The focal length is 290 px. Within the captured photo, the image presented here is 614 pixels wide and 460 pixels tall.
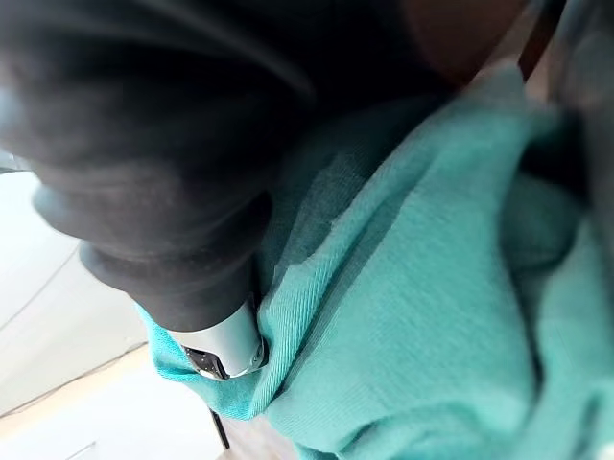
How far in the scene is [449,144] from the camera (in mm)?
67

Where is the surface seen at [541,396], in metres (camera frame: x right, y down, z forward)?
(0.063, 0.040, 0.075)

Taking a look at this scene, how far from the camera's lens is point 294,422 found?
3.57 inches

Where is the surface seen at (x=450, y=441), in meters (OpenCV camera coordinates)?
(0.041, 0.055, 0.079)

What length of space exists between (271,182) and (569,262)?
0.07 m

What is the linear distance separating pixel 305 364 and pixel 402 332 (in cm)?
2.8

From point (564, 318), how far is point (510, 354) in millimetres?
15

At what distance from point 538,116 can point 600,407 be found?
2.95 inches

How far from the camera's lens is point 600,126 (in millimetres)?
67

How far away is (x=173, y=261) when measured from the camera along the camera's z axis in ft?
0.21

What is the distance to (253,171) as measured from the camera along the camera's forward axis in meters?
0.06

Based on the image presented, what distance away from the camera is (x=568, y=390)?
7.2 cm

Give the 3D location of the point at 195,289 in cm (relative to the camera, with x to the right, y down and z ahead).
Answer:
(-2.4, 1.1, 6.7)

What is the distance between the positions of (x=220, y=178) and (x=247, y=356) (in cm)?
5.5

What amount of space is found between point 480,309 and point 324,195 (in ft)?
0.15

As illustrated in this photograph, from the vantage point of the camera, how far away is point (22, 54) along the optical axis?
0.04m

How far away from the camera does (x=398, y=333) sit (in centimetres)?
7.3

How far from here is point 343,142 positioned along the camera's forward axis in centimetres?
7.0
